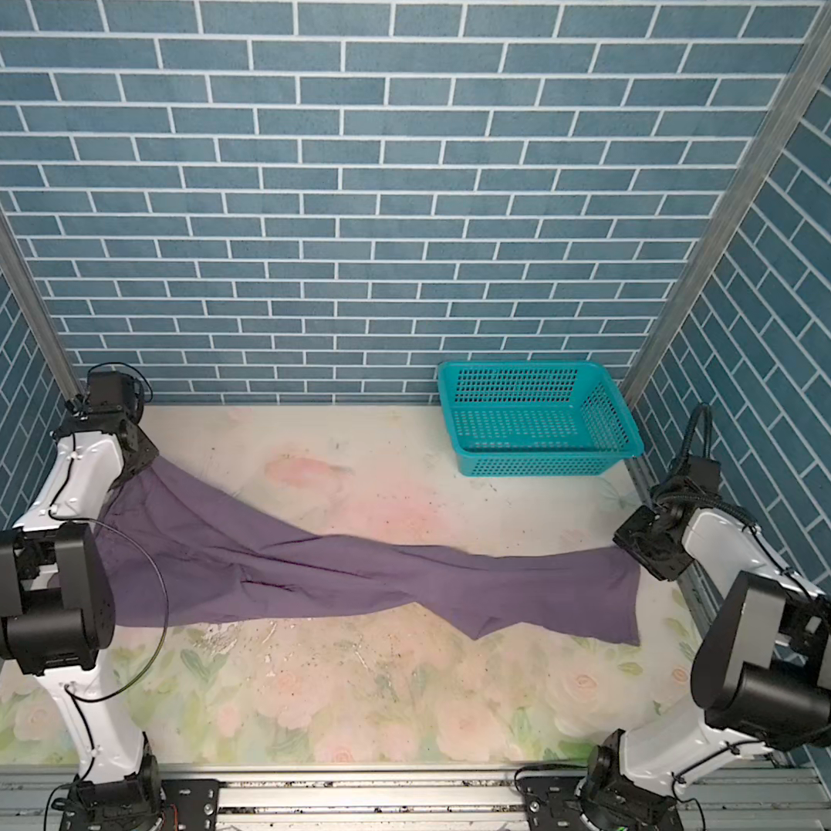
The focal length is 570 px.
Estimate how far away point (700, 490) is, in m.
0.738
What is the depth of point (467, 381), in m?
1.193
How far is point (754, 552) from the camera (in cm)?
55.4
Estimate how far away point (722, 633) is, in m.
0.491
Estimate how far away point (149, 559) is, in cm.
98.0
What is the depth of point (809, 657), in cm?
50.0
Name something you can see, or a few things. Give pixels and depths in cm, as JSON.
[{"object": "teal plastic basket", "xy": [498, 419], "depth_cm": 121.6}]
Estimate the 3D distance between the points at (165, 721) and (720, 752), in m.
0.685
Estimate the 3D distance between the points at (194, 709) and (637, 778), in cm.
57.9
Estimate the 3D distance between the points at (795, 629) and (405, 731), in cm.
50.5
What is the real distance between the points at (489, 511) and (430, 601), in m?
0.242
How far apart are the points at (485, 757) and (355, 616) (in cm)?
27.5
